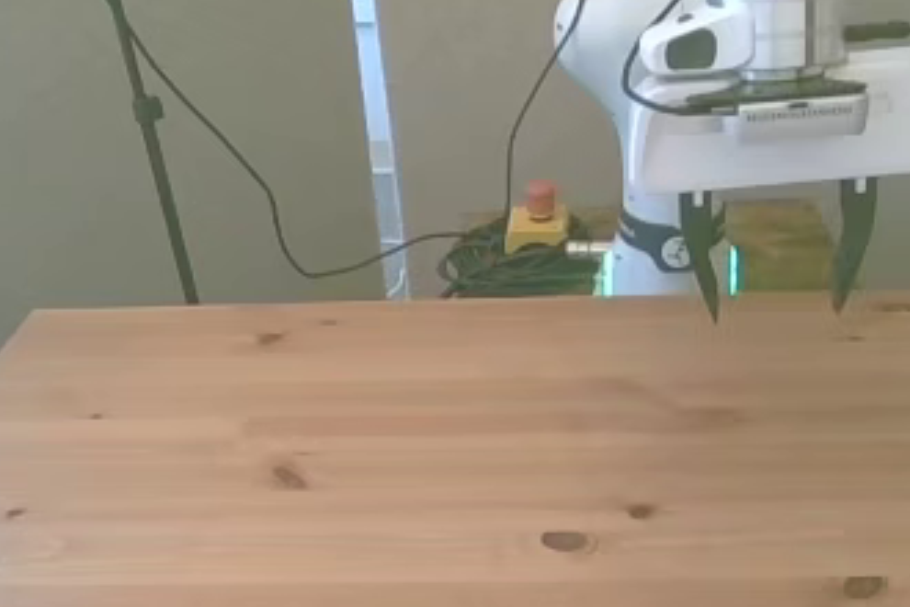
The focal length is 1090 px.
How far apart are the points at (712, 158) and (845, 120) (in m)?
0.086
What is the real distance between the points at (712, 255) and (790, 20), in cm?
16.2
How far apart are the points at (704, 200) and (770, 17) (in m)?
0.126
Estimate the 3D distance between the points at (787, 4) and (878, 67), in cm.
8.1
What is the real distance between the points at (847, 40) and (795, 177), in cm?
9.0
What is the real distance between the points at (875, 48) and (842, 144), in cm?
6.2
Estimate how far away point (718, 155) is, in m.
0.703
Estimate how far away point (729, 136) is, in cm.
69.8
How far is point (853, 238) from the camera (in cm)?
73.0
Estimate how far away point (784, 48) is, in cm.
65.0
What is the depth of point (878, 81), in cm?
68.1
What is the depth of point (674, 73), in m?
0.669
